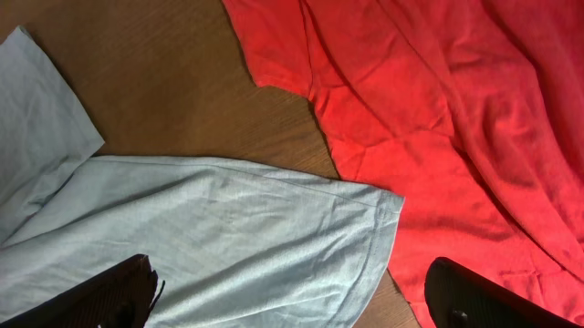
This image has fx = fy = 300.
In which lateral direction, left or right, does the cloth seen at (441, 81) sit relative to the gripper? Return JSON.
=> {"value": "right"}
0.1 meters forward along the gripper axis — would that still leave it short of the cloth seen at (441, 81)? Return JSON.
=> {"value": true}
